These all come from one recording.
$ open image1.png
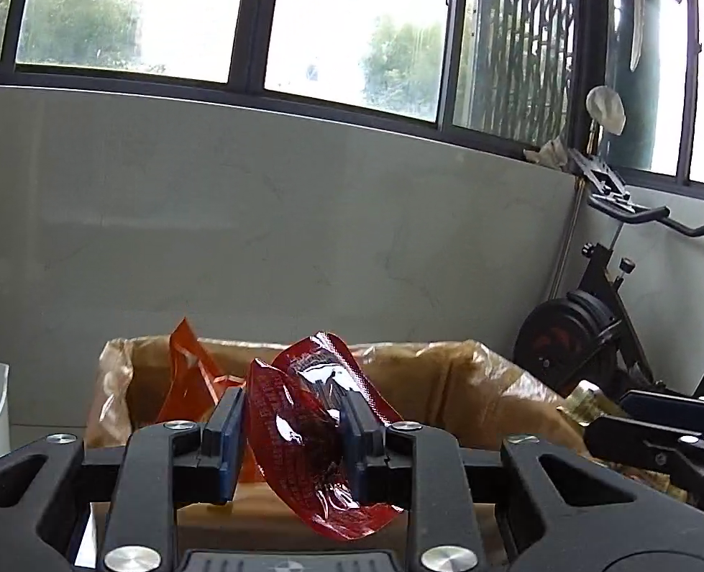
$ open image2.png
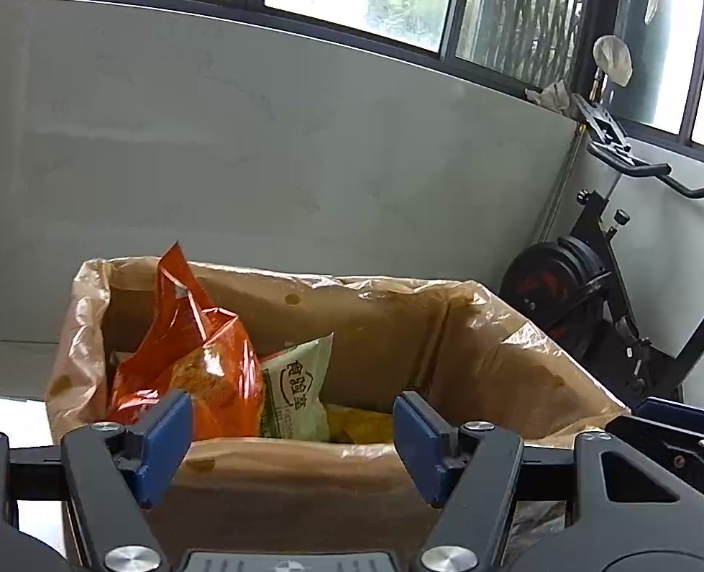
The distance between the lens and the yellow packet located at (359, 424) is 0.37 metres.
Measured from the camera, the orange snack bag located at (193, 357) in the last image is 0.23 metres away.
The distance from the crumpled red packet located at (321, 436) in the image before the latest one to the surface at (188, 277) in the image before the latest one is 1.40 metres.
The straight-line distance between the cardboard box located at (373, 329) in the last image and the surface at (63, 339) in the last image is 0.23 metres.
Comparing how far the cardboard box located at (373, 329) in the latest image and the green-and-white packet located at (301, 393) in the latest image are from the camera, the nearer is the green-and-white packet.
